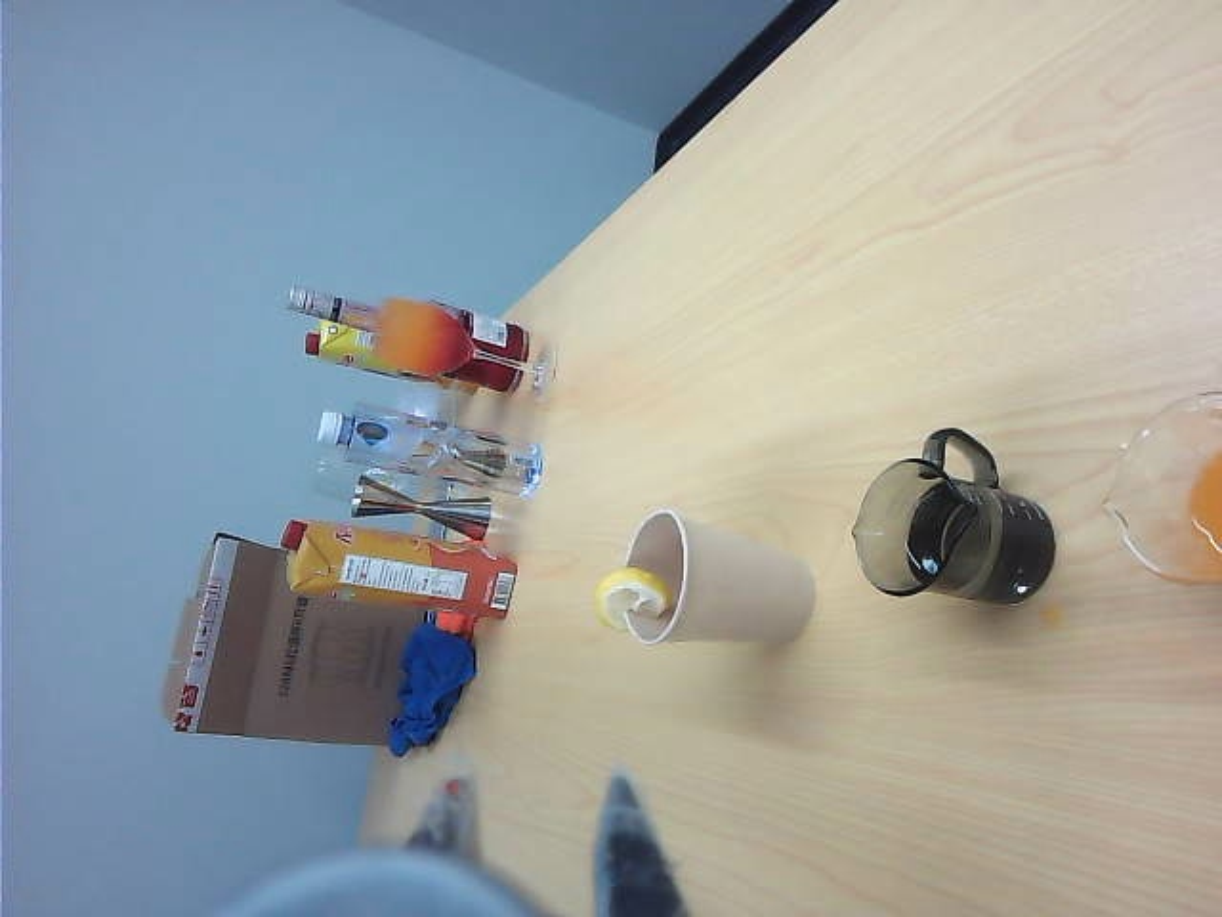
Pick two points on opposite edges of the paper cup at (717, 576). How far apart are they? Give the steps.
Physical size ≈ 8.9 cm
Endpoints: (661, 576), (812, 576)
Apparent size = 812 - 661 = 151 px
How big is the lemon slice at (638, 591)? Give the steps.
Physical size ≈ 4.2 cm
Endpoints: (597, 608), (663, 582)
Apparent size = √((663 - 597)² + (608 - 582)²) = 71 px
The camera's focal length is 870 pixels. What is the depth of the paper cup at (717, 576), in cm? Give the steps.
Depth = focal length × physical size / apparent size = 870 × 8.9 / 151 = 51.3 cm
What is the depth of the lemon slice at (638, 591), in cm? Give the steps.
Depth = focal length × physical size / apparent size = 870 × 4.2 / 71 = 51.5 cm
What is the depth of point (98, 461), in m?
1.753
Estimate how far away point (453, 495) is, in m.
1.119
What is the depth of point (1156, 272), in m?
0.358
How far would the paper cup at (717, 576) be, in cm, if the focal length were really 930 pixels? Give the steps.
Depth = focal length × physical size / apparent size = 930 × 8.9 / 151 = 54.8 cm
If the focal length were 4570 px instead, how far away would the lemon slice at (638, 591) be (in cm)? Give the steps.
Depth = focal length × physical size / apparent size = 4570 × 4.2 / 71 = 270.3 cm
